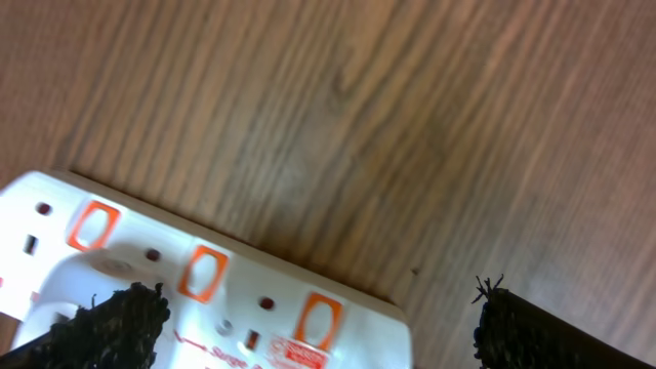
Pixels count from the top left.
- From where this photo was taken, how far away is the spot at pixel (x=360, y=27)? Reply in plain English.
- From where the picture was taken, the spot at pixel (x=360, y=27) is about 159 millimetres away.
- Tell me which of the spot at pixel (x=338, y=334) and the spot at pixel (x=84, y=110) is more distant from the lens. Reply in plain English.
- Of the two, the spot at pixel (x=338, y=334) and the spot at pixel (x=84, y=110), the farther is the spot at pixel (x=84, y=110).
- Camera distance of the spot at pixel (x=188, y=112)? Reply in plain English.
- Seen from the camera, the spot at pixel (x=188, y=112) lies at a depth of 166 millimetres.
